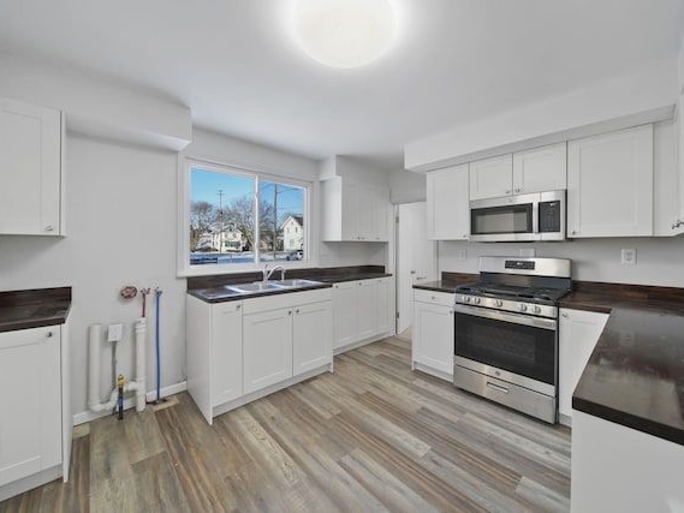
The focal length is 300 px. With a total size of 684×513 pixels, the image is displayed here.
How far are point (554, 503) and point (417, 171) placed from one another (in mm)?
2972

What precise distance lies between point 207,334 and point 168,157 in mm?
1634

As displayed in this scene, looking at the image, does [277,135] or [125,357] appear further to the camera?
[277,135]

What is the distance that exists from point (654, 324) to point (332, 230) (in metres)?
3.09

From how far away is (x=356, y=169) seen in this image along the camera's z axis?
159 inches

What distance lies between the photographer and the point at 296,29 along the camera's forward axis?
149 centimetres

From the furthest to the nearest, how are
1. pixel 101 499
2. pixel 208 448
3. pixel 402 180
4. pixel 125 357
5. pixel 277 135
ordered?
pixel 402 180, pixel 277 135, pixel 125 357, pixel 208 448, pixel 101 499

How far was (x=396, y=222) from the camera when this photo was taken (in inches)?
177

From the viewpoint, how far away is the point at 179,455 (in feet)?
6.53

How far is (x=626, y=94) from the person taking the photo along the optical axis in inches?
77.5

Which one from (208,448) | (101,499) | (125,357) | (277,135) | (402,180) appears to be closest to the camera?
(101,499)

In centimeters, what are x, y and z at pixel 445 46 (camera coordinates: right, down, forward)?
(59, -120, 172)

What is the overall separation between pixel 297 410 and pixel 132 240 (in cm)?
198

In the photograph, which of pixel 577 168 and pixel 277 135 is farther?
pixel 277 135

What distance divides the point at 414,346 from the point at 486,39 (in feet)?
8.70

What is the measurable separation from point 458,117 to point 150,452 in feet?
11.3

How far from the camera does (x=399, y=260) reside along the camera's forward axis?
178 inches

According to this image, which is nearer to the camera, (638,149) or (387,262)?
(638,149)

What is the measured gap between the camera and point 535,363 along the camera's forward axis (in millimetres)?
2284

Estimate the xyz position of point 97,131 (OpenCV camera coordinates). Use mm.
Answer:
(-1830, -941, 2342)

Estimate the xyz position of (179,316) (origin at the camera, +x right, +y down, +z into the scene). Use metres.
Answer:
(-1.49, 0.55, 2.85)

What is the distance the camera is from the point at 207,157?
9.97 feet

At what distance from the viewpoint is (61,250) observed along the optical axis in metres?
2.32
